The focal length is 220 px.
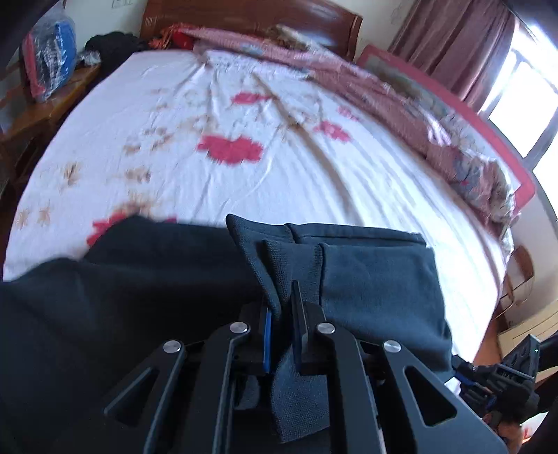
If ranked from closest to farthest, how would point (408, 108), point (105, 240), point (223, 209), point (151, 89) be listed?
point (105, 240) < point (223, 209) < point (151, 89) < point (408, 108)

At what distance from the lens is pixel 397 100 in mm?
655

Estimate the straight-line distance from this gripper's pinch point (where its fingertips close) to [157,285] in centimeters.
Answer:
9.0

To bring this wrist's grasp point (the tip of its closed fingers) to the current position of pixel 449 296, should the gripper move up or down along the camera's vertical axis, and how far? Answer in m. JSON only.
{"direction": "down", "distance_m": 0.073}

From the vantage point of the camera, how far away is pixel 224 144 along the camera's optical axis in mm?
300

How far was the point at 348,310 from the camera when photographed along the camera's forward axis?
145 mm

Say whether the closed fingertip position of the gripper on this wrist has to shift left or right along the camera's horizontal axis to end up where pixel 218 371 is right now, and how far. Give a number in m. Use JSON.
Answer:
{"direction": "left", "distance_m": 0.018}

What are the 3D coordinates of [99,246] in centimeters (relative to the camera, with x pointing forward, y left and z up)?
(13.8, 15.6, -1.0)

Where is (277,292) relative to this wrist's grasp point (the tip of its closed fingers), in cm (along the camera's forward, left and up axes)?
(-1.7, 0.1, 0.4)

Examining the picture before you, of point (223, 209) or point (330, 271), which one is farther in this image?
point (223, 209)

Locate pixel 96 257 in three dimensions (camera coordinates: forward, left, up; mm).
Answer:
(132, 154, -19)

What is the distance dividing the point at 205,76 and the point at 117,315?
0.657m

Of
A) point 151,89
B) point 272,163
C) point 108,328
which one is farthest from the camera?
point 151,89

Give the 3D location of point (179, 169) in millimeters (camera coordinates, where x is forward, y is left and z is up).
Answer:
(245, 127, 83)

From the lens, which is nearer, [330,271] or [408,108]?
[330,271]

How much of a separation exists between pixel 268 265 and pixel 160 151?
0.247 m

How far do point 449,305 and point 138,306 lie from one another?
420mm

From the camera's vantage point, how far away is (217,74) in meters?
0.516

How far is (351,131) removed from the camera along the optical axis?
0.505m

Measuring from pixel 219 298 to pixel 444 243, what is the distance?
0.447 meters

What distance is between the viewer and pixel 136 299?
0.125 meters

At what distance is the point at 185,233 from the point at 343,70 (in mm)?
995

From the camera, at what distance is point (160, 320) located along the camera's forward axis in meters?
0.126

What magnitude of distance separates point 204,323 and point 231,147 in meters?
0.257

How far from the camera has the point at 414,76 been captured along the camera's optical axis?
100.6 cm

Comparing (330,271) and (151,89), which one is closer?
(330,271)

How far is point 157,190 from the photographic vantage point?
0.216m
